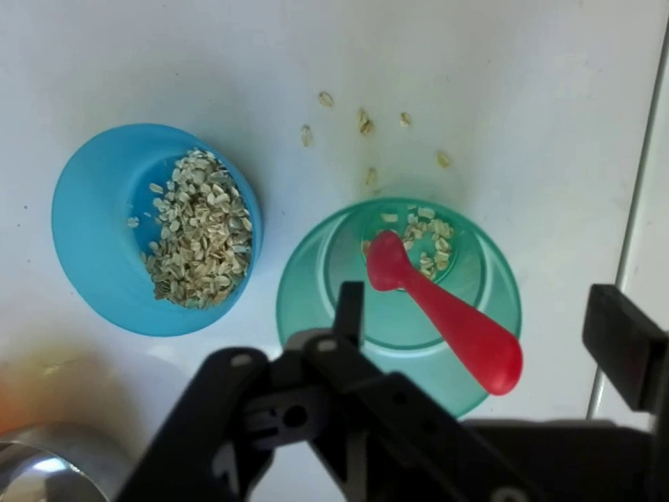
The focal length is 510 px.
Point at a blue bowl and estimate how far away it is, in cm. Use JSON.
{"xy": [89, 230], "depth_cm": 30.7}
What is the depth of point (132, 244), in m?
0.332
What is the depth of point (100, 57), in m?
0.315
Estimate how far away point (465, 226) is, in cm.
30.0
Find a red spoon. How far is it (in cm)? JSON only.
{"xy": [459, 321], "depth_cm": 19.1}
